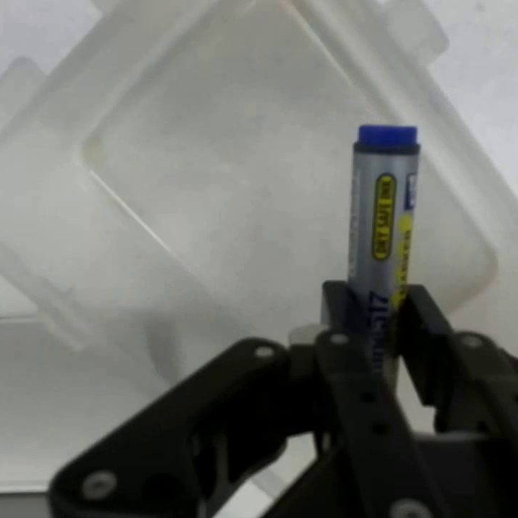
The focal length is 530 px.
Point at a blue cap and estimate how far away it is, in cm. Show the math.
Pixel: (380, 135)
Edges: (358, 135), (417, 137)
Apparent size = √((417 - 358)² + (137 - 135)²) = 59 px
Physical size ≈ 1.6 cm
Distance = focal length · physical size / apparent size = 530 · 1.6 / 59 = 14.4 cm
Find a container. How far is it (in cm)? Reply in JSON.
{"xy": [152, 195], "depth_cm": 21.7}
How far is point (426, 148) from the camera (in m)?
0.208
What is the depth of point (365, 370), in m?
0.114
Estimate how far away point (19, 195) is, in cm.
21.8
